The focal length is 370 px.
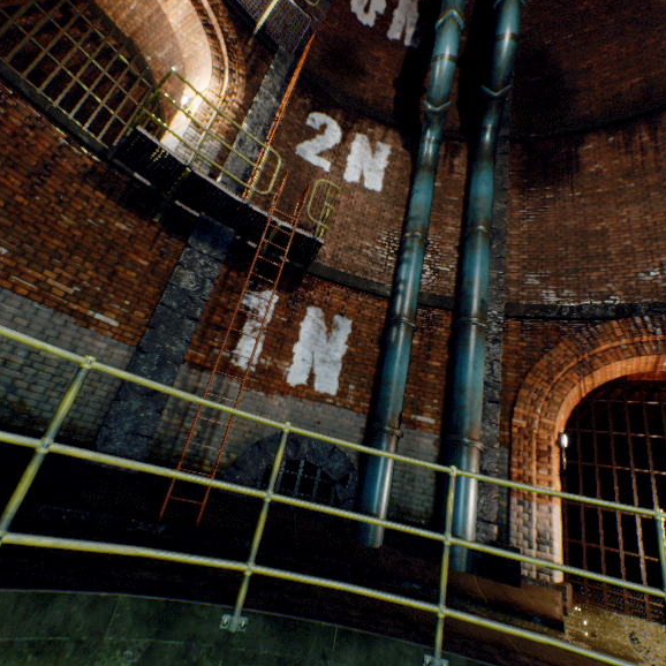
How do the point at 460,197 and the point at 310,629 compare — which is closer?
the point at 310,629

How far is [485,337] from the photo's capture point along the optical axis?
23.0 feet

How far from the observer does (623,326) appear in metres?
6.38

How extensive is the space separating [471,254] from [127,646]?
740 centimetres

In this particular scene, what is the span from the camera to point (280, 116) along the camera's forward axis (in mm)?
6999

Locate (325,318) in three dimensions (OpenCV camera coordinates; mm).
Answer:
(-146, -287, 7237)

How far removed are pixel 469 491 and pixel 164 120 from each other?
10.9m

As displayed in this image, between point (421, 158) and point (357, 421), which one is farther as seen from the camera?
point (421, 158)

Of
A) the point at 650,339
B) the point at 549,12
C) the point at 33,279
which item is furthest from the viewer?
the point at 549,12

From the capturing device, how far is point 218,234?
6.59 meters

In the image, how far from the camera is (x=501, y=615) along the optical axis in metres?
4.25

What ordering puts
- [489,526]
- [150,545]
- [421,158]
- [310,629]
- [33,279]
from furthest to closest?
1. [421,158]
2. [489,526]
3. [33,279]
4. [150,545]
5. [310,629]

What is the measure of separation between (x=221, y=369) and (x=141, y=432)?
153 cm

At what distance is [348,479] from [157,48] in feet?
35.1

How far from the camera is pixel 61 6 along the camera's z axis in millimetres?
7664

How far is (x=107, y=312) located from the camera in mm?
5465

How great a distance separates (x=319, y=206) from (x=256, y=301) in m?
2.75

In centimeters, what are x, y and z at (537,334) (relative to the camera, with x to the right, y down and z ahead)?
(386, 3, 700)

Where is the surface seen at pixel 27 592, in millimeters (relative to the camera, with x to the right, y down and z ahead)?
(-1615, 1370, 1954)

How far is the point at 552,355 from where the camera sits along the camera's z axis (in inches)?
260

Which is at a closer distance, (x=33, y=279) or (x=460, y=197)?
(x=33, y=279)

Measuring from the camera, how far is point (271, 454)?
597cm

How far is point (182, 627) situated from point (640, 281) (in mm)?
8288
